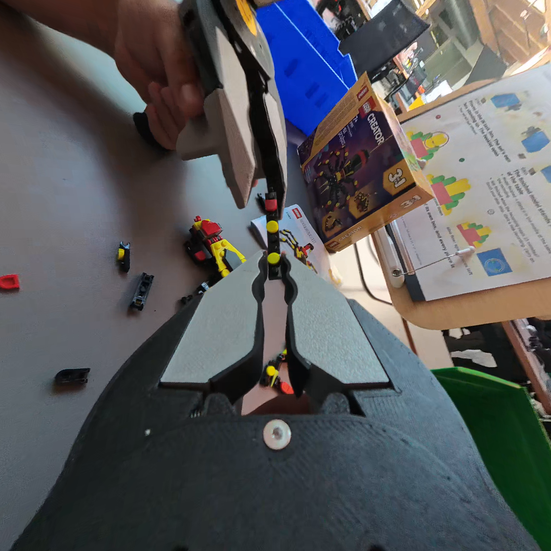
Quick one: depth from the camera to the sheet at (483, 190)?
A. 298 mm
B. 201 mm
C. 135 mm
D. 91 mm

A.

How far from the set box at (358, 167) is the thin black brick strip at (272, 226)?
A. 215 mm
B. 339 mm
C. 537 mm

A.

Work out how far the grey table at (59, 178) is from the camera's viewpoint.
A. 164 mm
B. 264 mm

A.

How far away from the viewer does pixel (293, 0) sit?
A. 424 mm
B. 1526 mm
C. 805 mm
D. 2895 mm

A.

